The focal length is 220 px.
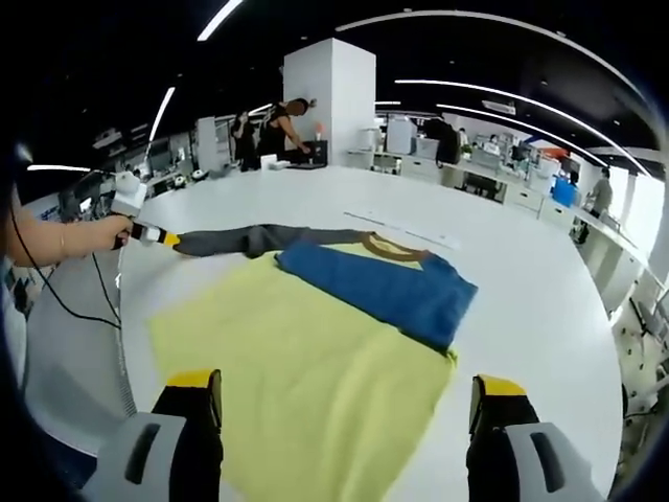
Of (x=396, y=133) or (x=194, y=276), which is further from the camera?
(x=396, y=133)

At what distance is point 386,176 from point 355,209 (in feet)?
1.798

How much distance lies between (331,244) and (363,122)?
317.5 cm

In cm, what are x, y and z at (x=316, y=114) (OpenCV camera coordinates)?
(-37.9, -215.0, 243.6)

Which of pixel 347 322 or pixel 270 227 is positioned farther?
pixel 270 227

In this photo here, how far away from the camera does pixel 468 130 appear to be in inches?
181.65

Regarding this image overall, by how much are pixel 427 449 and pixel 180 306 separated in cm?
37.1

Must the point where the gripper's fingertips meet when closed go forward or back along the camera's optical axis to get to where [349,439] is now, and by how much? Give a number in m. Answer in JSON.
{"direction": "forward", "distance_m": 0.023}

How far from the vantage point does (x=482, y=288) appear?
0.318 metres

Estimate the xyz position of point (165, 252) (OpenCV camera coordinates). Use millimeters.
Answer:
(-450, -50, 423)

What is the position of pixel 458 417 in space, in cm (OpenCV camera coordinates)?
(11.0, 14.0, 15.9)

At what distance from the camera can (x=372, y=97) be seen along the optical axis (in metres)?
2.613

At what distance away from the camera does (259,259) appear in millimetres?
374

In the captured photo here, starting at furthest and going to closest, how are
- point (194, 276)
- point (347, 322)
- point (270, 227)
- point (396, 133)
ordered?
1. point (396, 133)
2. point (270, 227)
3. point (194, 276)
4. point (347, 322)

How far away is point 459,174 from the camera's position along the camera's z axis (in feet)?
8.220

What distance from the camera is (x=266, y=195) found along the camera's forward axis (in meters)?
0.755

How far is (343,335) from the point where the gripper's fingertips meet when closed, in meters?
0.125

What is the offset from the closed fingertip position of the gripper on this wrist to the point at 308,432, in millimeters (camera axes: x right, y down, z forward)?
(-42, 86, 29)

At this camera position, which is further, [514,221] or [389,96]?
[389,96]

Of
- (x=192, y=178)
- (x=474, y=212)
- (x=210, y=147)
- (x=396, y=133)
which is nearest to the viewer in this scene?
(x=474, y=212)

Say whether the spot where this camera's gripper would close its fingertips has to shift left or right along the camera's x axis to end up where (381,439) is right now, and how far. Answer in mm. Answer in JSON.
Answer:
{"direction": "right", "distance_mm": 21}

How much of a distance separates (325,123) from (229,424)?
10.250 ft

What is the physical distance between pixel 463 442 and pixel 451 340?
0.123m

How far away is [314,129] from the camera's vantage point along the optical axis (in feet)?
8.443

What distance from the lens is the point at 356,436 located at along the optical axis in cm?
15.4

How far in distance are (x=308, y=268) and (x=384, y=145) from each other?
251.5 cm

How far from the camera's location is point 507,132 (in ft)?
12.744
